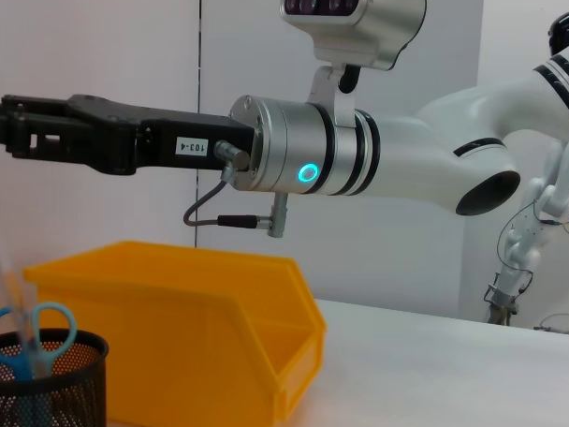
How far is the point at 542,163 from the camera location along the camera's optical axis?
6.810 feet

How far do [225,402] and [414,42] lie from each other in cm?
56.3

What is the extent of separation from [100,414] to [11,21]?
1.214 feet

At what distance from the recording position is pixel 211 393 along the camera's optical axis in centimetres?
41.9

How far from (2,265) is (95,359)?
10.09 inches

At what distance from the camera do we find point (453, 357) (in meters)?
0.620

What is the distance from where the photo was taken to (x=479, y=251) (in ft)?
6.959

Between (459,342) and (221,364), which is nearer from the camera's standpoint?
(221,364)

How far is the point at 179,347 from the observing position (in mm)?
420

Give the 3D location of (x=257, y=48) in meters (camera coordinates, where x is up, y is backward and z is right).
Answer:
(0.243, -0.840, -0.039)

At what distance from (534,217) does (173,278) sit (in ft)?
5.205

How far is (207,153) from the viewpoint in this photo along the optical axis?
0.326 m

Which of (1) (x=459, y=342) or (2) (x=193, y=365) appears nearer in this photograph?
(2) (x=193, y=365)

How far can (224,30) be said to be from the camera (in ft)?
2.788

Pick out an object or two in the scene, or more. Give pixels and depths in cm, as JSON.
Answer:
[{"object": "yellow bin", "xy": [226, 335], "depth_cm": 40.4}, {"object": "scissors", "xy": [42, 364], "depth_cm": 34.4}]

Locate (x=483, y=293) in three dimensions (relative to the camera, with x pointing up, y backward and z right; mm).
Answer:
(-298, -2144, 739)

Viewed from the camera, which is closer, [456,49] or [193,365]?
[193,365]

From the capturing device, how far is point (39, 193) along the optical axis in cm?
56.6
